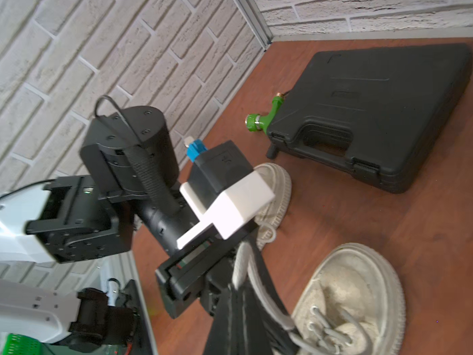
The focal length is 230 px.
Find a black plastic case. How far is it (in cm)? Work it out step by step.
Pixel: (364, 112)
Opposite edges: (298, 80), (444, 122)
Size in the image = sqrt((444 - 298)^2 + (122 - 80)^2) = 152 px
Actual size ≈ 22.6 cm
Distance from the camera = focal length * actual size / size in the image = 230 * 22.6 / 152 = 34.2 cm
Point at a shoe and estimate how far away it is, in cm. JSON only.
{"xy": [353, 291], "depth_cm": 24.8}
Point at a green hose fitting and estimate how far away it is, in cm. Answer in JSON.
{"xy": [256, 121], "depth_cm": 51.6}
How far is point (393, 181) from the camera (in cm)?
27.4
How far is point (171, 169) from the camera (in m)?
0.213
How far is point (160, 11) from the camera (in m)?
0.581
